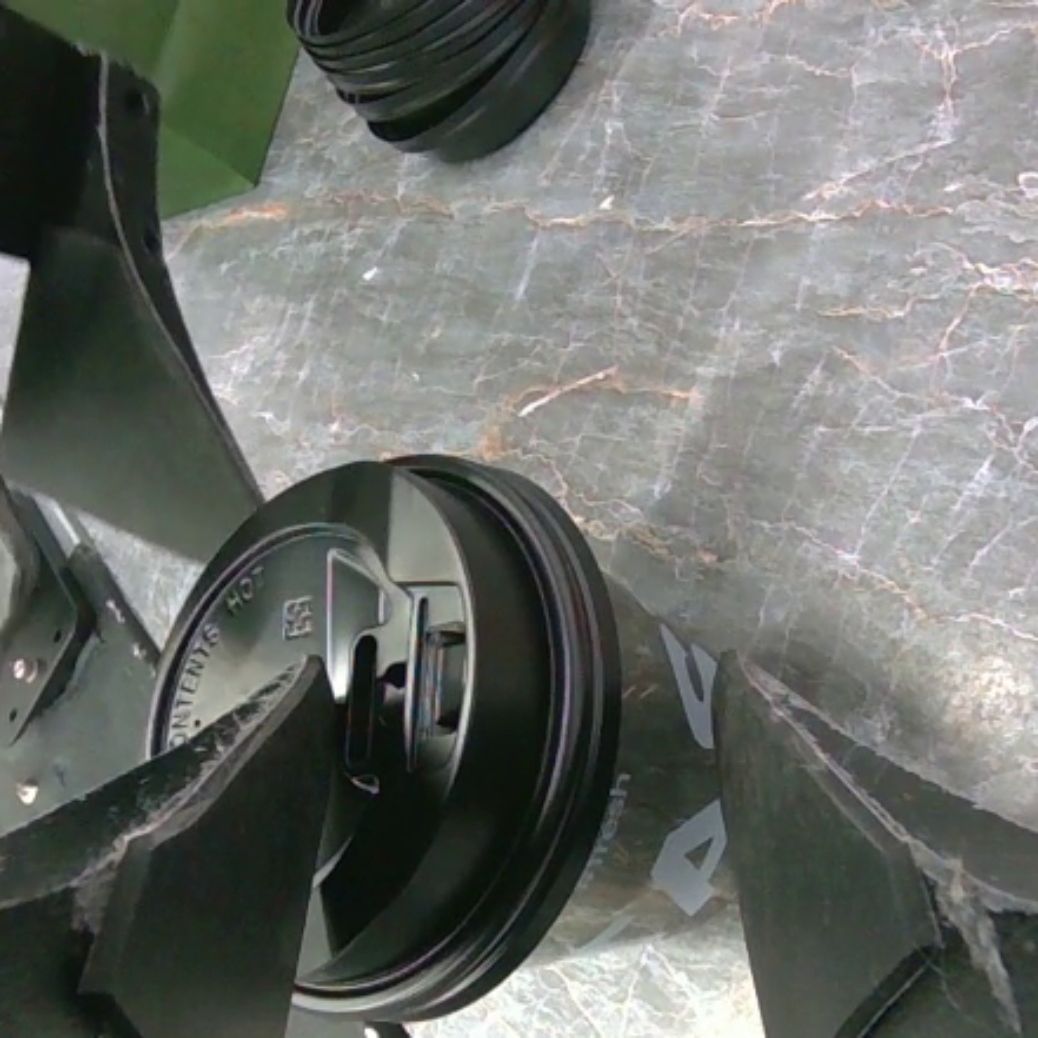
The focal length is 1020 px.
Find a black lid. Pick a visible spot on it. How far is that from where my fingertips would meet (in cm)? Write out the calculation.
Where the fingertips would meet: at (523, 683), depth ≈ 15.0 cm
Black lid: at (486, 589), depth ≈ 14.1 cm
Forward = object depth - fingertip depth = 14.1 - 15.0 = -0.9 cm
Right of the fingertips ≈ -0.5 cm
Down from the fingertips ≈ -1.4 cm
Distance = sqrt(forward^2 + right^2 + down^2) = sqrt((-0.9)^2 + (-0.5)^2 + (-1.4)^2) = 1.7 cm
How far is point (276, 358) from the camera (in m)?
0.39
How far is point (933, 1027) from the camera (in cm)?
6.9
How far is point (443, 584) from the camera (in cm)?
14.3
